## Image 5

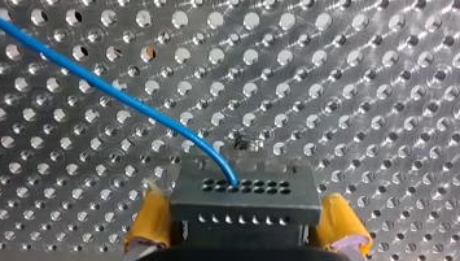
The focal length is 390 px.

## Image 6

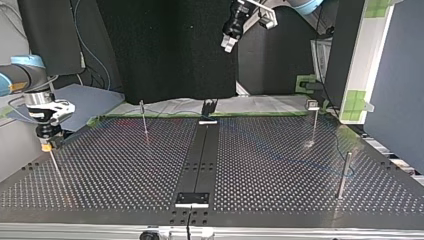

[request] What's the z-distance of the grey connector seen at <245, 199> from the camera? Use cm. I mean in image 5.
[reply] Approximately 10.4 cm
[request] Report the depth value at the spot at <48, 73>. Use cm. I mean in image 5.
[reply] Approximately 23.0 cm
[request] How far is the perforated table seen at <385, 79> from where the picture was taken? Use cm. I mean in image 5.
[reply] Approximately 22.1 cm
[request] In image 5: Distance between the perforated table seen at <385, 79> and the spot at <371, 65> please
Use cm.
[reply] Approximately 1.2 cm
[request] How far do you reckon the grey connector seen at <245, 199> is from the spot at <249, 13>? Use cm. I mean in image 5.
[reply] Approximately 13.5 cm
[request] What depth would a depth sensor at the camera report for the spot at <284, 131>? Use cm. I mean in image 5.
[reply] Approximately 23.7 cm
